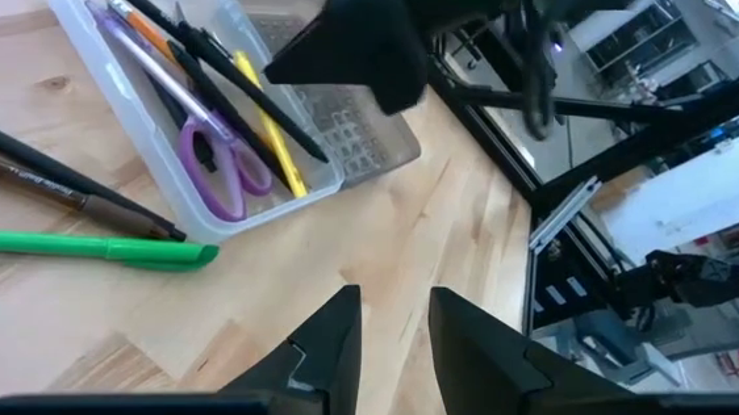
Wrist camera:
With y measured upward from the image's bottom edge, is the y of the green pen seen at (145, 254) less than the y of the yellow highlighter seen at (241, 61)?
yes

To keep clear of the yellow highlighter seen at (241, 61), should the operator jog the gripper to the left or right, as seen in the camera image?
right

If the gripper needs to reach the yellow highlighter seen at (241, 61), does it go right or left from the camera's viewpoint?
left

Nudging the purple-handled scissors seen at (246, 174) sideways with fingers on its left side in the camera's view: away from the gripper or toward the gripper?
toward the gripper

